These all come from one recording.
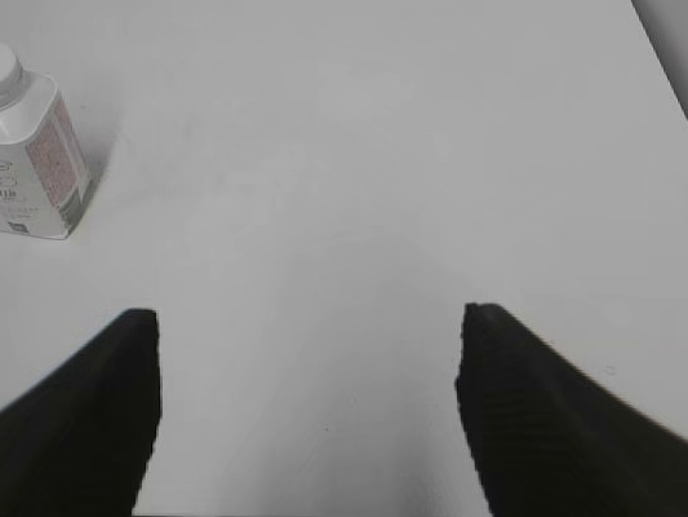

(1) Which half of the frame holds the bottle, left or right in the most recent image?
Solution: left
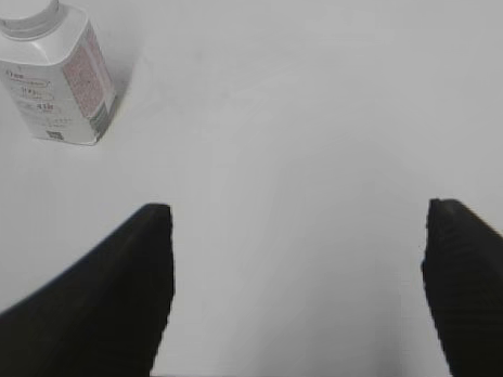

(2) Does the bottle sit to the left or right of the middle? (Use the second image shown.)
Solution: left
